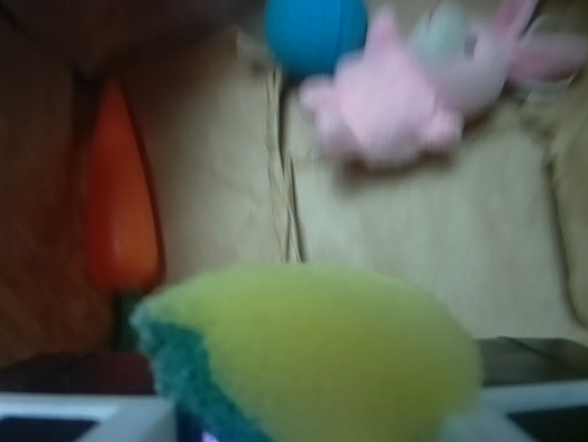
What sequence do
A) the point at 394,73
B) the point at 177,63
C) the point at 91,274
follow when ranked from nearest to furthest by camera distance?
the point at 394,73 → the point at 91,274 → the point at 177,63

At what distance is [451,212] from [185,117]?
0.125m

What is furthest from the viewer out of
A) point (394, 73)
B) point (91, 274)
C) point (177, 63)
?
point (177, 63)

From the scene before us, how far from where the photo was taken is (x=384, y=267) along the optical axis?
0.151 m

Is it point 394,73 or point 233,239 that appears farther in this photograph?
point 233,239

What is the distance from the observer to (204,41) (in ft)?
0.569

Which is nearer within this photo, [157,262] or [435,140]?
[435,140]

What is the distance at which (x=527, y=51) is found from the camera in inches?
5.10

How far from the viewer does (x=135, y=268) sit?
154 mm

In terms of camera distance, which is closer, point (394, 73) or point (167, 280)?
point (394, 73)

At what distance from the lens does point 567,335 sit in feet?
0.439

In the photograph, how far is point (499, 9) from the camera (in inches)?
5.24

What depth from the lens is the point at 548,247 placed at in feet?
0.458

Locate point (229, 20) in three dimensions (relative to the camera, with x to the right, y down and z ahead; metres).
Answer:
(-0.030, -0.092, 0.171)

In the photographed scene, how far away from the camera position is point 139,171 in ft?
0.551

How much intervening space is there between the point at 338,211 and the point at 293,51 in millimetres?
64

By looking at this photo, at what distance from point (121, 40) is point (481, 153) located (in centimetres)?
16.7

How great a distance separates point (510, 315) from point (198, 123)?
15.4 cm

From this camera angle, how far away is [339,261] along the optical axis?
0.154 metres

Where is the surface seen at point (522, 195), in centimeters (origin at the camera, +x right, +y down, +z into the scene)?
(8.9, -1.0, 14.4)

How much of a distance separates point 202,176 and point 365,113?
7.8cm

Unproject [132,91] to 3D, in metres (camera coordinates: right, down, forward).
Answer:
(-0.080, -0.064, 0.182)

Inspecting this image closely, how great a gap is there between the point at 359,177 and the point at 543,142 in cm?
7.2
